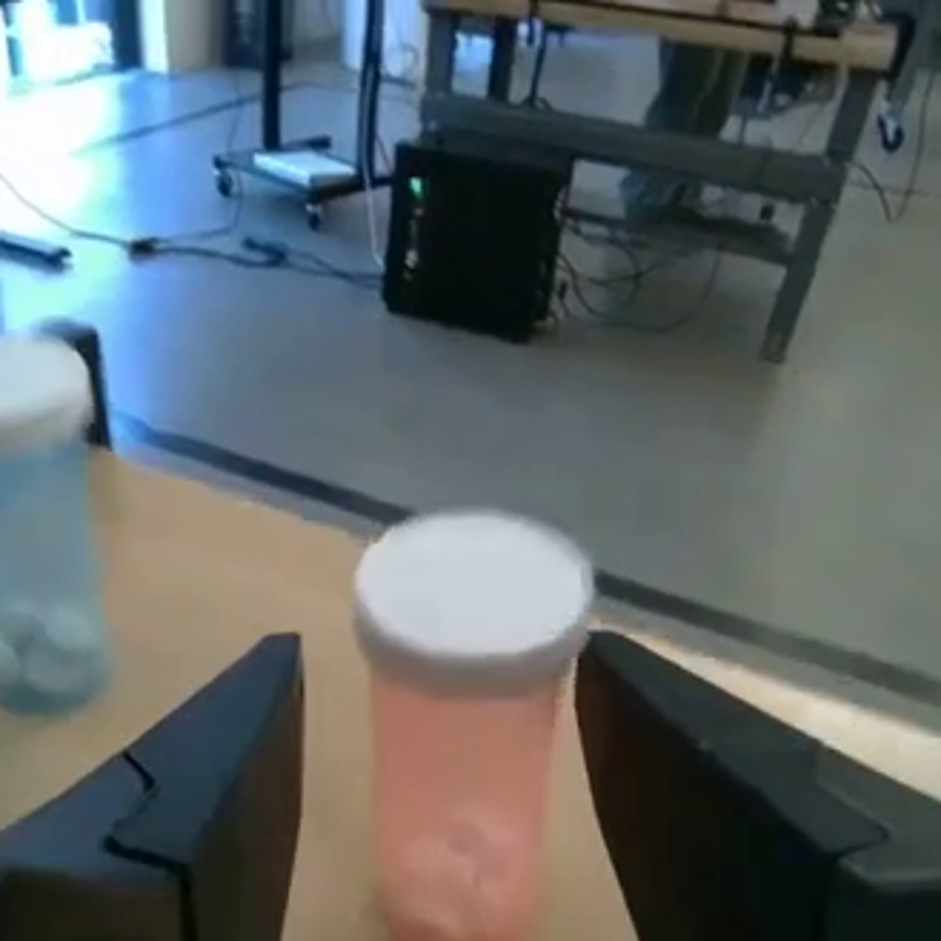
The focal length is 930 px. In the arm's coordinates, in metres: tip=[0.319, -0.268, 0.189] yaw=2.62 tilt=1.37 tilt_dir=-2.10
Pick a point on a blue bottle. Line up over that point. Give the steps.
Blue bottle: at (15, 539)
Where the gripper would land: (456, 668)
Gap right in the image ≈ -0.067 m
Gap up in the image ≈ 0.038 m
Image right, in the arm's axes = (cos(yaw), sin(yaw)) = (cos(2.62), sin(2.62)) = (-0.867, 0.498)
Image up, in the arm's axes = (-sin(yaw), cos(yaw)) = (-0.498, -0.867)
Move = gap right * image right + gap up * image up = -0.067 * (-0.867, 0.498) + 0.038 * (-0.498, -0.867) = (0.039, -0.066) m
Goal = tip + move = (0.319, -0.268) + (0.039, -0.066) = (0.358, -0.334) m
Distance to move = sqrt(0.039^2 + (-0.066)^2) = 0.077 m
Lined up to begin with (within 0.02 m)? 0.077 >= 0.02, so no
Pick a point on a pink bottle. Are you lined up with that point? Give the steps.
Pink bottle: at (470, 722)
Where the gripper would land: (456, 668)
Gap right in the image ≈ 0.000 m
Gap up in the image ≈ -0.010 m
Image right, in the arm's axes = (cos(yaw), sin(yaw)) = (cos(2.62), sin(2.62)) = (-0.867, 0.498)
Image up, in the arm's axes = (-sin(yaw), cos(yaw)) = (-0.498, -0.867)
Move = gap right * image right + gap up * image up = 0.000 * (-0.867, 0.498) + (-0.010) * (-0.498, -0.867) = (0.005, 0.009) m
Goal = tip + move = (0.319, -0.268) + (0.005, 0.009) = (0.324, -0.259) m
Distance to move = sqrt(0.005^2 + 0.009^2) = 0.010 m
Lined up (within 0.02 m)? 0.010 < 0.02, so yes
